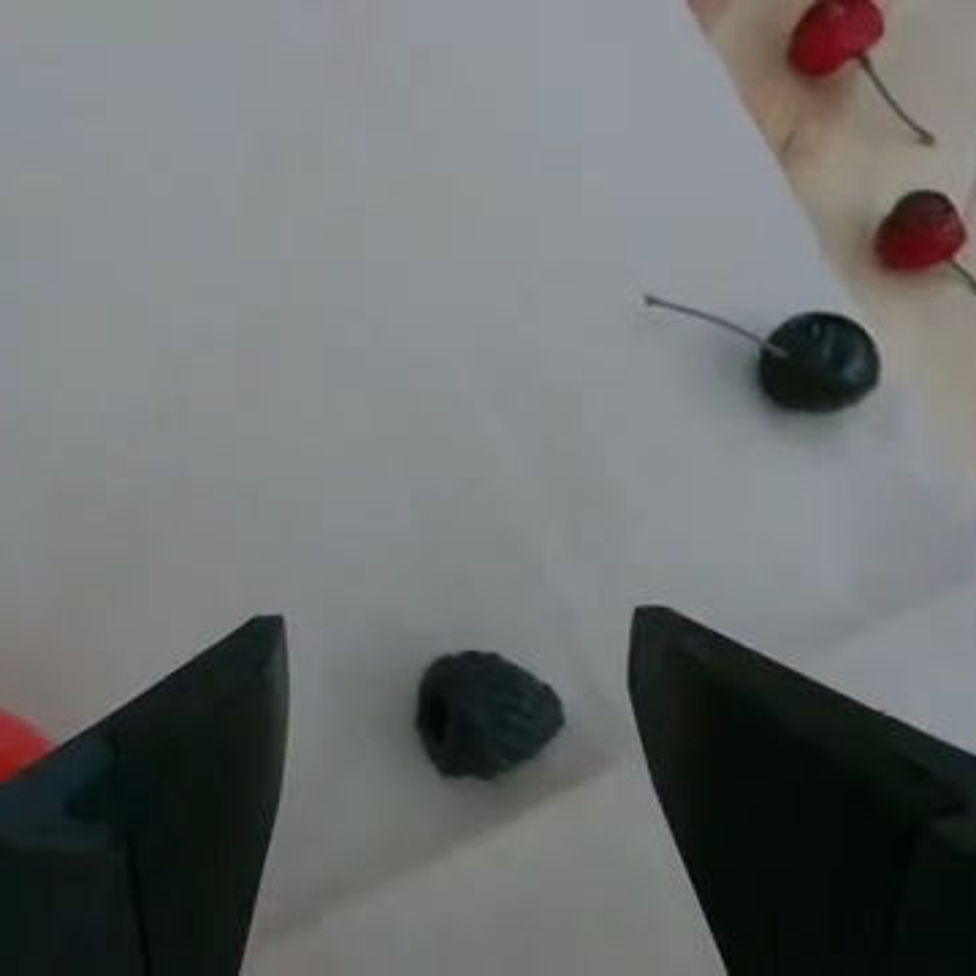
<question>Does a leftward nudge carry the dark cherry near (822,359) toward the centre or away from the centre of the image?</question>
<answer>Toward the centre</answer>
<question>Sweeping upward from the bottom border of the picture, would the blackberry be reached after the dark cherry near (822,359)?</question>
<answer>No</answer>
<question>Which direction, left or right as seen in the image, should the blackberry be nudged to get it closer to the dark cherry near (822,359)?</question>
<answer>Right</answer>
